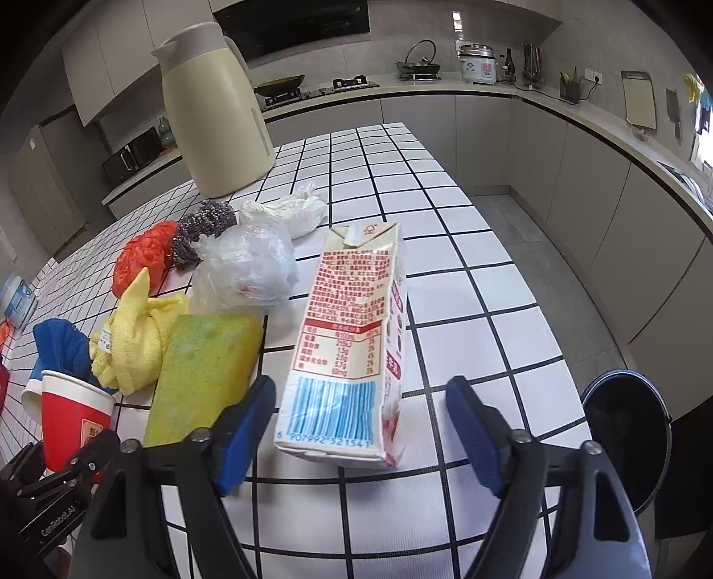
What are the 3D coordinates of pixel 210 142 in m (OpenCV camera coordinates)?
(-0.189, -0.207, 0.263)

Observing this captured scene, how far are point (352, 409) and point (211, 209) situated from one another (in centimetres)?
22.0

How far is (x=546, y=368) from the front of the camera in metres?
0.120

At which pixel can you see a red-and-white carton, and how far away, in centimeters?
[352,343], 9.5 centimeters

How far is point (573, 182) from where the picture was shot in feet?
3.138

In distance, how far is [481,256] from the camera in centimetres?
17.7

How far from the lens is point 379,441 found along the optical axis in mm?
73

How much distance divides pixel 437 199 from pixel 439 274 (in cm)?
9.8

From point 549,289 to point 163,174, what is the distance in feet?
7.892

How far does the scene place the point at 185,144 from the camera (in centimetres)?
26.2

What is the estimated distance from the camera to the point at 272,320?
17.1cm

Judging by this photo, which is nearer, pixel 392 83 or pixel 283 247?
pixel 283 247

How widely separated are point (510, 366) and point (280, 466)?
0.128 metres

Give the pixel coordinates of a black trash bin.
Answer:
(624,432)

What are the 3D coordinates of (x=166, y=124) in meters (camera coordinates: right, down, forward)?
(-1.468, -1.386, 1.336)

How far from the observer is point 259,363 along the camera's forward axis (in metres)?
0.153

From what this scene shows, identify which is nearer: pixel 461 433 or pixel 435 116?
pixel 461 433

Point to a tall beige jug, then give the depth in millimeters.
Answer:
(214,107), 233 millimeters

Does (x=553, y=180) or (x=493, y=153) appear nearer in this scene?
(x=553, y=180)

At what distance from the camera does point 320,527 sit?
9.3 centimetres
